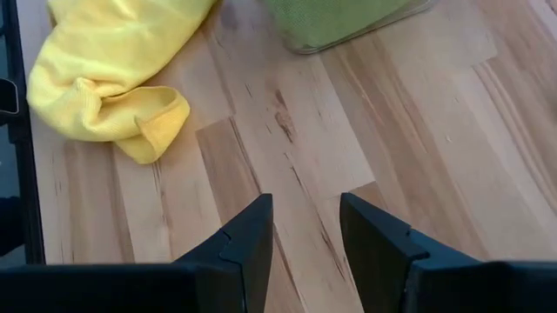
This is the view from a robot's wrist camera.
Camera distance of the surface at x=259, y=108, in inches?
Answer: 10 inches.
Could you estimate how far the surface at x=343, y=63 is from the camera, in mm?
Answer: 248 millimetres.
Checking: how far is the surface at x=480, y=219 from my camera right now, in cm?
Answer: 20 centimetres.
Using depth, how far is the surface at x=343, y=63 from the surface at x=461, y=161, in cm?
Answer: 12 centimetres.
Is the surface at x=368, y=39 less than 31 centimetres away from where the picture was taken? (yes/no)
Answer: Yes.
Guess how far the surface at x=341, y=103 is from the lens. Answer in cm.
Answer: 24 centimetres.
